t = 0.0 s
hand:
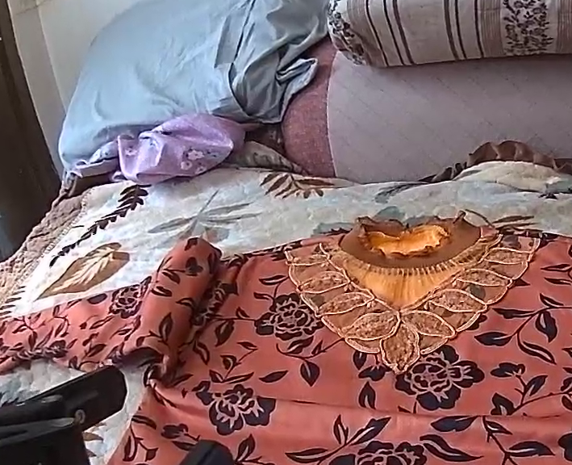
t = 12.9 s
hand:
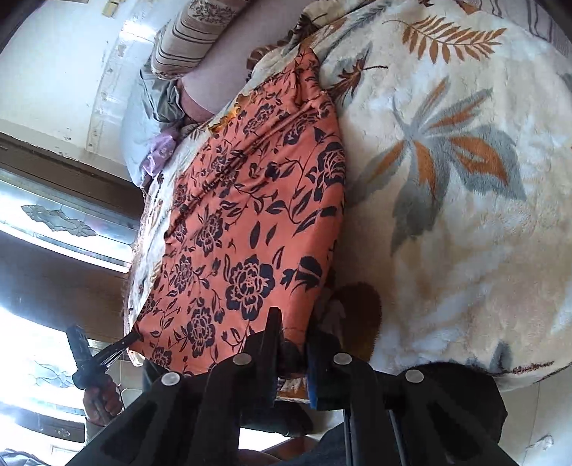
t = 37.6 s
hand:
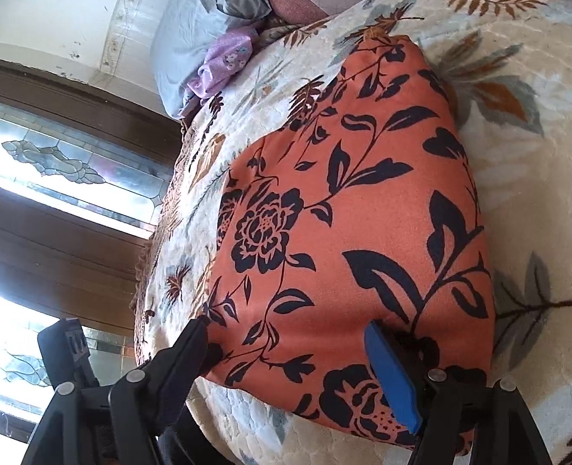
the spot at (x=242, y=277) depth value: 20.8 cm
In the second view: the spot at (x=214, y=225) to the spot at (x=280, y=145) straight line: 15.3 cm
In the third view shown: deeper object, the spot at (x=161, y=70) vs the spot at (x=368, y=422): the spot at (x=161, y=70)
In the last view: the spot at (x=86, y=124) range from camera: 85.9 cm
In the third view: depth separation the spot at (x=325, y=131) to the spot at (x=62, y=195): 59.8 cm
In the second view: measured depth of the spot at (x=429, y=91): 16.1 cm
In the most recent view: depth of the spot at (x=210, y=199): 45.3 cm
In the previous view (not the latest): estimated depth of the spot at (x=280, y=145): 29.9 cm
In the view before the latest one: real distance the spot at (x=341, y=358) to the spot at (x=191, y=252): 36.0 cm
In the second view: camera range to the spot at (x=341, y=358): 7.4 cm
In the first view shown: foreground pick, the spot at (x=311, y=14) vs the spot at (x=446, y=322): the spot at (x=446, y=322)
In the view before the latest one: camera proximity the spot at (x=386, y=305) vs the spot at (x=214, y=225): the spot at (x=386, y=305)
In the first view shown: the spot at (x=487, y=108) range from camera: 65.9 cm
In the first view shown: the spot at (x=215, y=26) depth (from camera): 88.1 cm
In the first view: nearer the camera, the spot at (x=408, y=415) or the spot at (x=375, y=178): the spot at (x=408, y=415)
